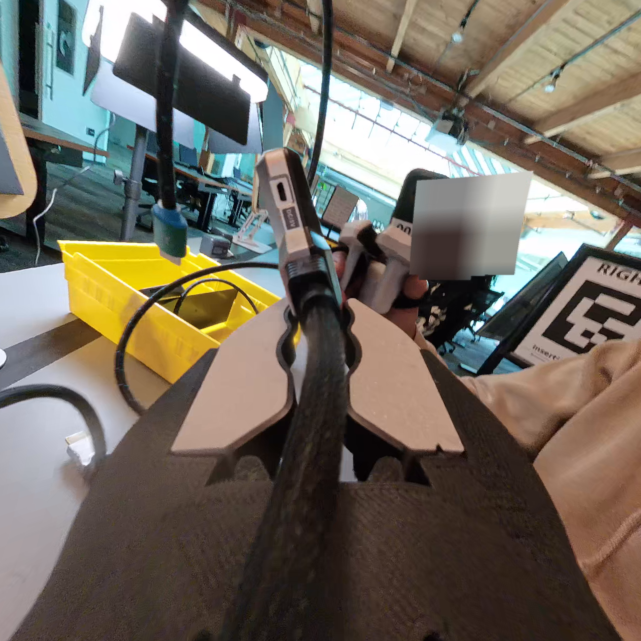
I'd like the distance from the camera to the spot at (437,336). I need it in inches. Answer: 43.5in
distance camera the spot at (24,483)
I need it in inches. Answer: 8.2in
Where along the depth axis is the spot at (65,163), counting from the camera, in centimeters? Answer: 151.3cm
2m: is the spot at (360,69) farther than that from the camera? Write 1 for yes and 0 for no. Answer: 1
